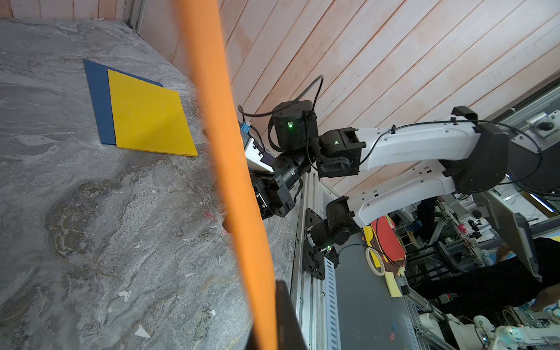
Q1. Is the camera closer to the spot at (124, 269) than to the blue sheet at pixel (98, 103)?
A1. Yes

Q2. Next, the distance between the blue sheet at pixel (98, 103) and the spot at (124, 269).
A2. 30 centimeters

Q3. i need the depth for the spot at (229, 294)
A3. 33 centimeters

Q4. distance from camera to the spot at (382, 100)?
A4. 61 centimeters

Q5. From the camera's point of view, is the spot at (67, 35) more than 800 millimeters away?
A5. No

